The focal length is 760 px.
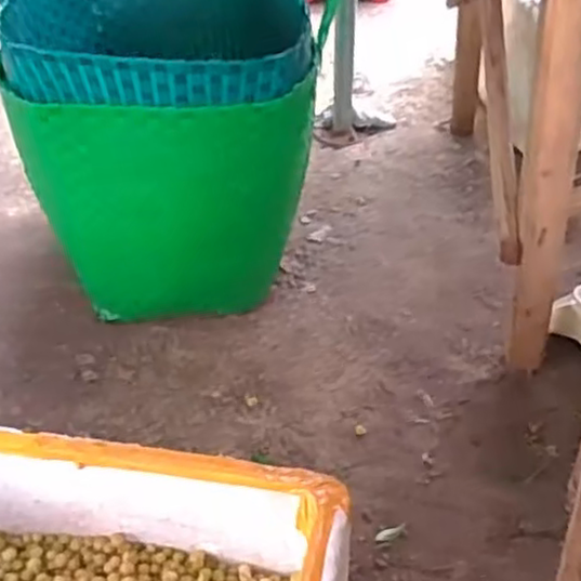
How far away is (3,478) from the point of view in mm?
764

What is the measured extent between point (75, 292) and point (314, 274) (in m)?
0.429

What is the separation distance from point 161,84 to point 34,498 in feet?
1.789

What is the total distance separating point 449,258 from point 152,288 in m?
0.540

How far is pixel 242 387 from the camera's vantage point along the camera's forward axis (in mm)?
1193

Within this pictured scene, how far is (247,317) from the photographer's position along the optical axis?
1320 mm

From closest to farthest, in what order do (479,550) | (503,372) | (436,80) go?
(479,550)
(503,372)
(436,80)

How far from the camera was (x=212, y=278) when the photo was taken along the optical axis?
1292 mm

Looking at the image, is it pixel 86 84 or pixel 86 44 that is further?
pixel 86 44

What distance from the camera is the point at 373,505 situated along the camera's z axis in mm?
1006

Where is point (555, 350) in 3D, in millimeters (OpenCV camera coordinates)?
(416, 95, 1186)

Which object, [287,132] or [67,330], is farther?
[67,330]

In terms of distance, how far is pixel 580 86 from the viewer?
2.938ft

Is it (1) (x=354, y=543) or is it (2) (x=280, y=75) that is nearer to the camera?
(1) (x=354, y=543)

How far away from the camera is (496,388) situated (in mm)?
1152

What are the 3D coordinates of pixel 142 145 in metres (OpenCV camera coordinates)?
(-0.203, -0.194, 1.082)

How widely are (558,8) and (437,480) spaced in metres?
0.593

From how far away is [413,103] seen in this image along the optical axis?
184.6cm

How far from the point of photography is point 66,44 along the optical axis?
1432 mm

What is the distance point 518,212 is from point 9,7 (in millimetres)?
767

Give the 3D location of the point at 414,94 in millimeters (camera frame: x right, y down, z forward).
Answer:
(297, -457, 1891)

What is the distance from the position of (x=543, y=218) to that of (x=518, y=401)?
0.947ft

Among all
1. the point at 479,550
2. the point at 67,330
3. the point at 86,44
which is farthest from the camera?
the point at 86,44
